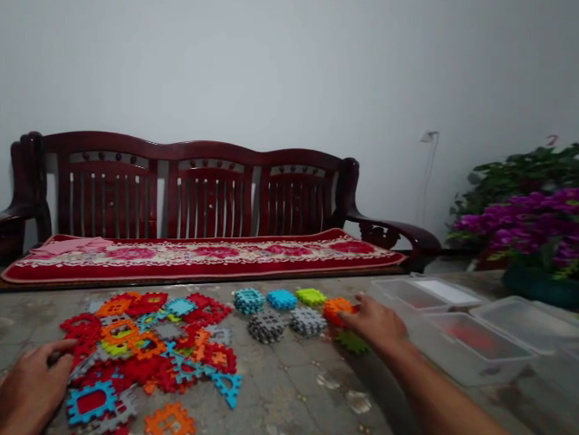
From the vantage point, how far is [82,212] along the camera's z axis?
3.560 feet

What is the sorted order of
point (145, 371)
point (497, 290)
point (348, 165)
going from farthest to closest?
point (348, 165) → point (497, 290) → point (145, 371)

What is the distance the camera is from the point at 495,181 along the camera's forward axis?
229.4 cm

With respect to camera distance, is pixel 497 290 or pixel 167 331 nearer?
pixel 167 331

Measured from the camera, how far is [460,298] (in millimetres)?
686

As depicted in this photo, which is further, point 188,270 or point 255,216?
point 255,216

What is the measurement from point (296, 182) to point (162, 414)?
1.466 meters

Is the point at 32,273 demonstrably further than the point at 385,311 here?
Yes

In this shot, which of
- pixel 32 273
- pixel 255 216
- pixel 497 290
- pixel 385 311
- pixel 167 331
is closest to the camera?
pixel 167 331

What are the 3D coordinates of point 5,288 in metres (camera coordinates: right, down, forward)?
(-0.829, 0.278, 0.613)

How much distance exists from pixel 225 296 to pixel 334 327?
0.236 metres

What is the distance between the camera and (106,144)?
1.117 meters

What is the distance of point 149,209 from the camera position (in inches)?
48.45

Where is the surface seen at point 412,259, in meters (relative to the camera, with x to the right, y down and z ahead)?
(0.506, 0.244, 1.343)

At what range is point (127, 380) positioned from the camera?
324mm

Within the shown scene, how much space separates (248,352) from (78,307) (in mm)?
351

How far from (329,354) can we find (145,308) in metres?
0.345

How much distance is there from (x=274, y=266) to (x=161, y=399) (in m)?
0.757

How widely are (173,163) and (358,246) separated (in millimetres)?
1116

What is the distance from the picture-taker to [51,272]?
714 mm

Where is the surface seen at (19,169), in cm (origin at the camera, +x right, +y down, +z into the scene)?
(-114.2, -28.1, 93.1)

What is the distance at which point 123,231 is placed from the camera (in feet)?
3.797

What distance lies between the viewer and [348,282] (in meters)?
0.807
